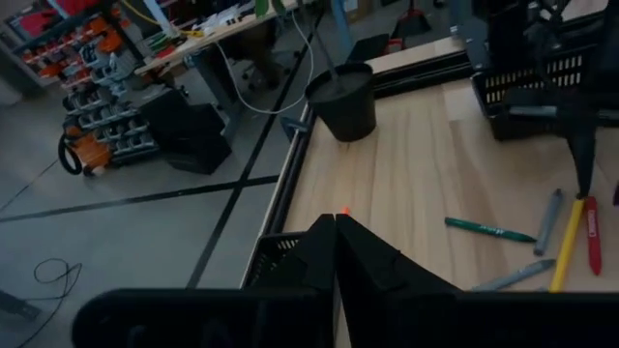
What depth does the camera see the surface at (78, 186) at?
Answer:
329.6 centimetres
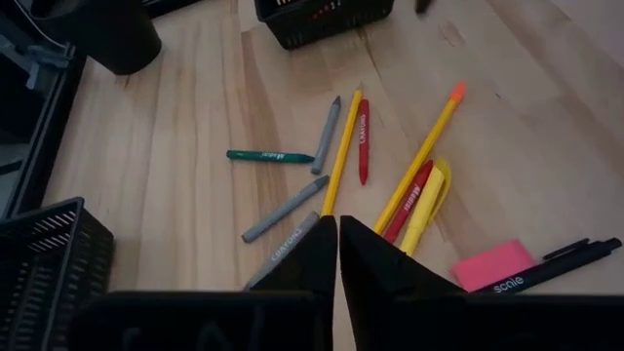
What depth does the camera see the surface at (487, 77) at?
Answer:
28.8 centimetres
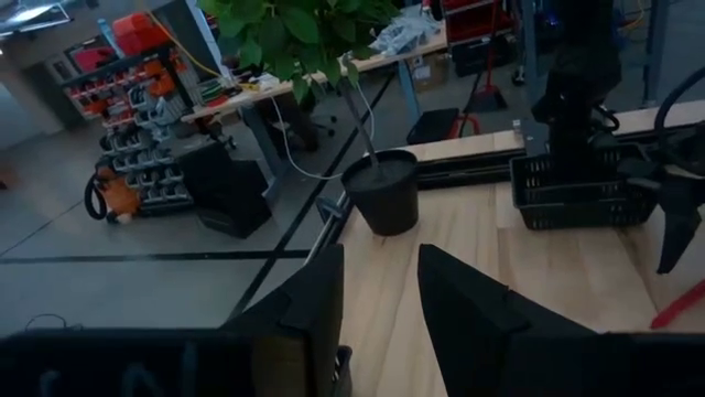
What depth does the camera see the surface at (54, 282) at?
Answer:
274.7 centimetres
